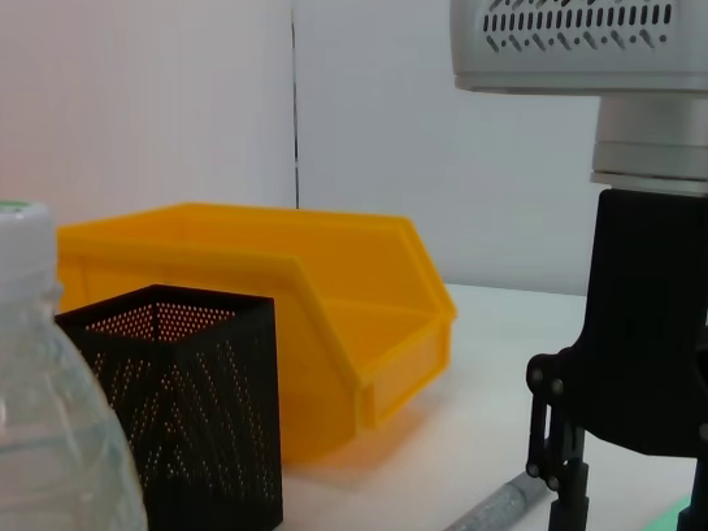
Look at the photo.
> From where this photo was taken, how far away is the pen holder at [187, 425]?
30.9 centimetres.
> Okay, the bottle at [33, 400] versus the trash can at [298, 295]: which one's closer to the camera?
The bottle.
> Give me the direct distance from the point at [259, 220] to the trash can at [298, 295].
16.5 centimetres.
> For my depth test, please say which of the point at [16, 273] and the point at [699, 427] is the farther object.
The point at [699, 427].
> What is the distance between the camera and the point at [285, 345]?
41.1 centimetres.
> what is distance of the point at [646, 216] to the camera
24.7 centimetres.
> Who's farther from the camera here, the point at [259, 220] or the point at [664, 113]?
The point at [259, 220].
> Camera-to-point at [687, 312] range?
24.6 centimetres.
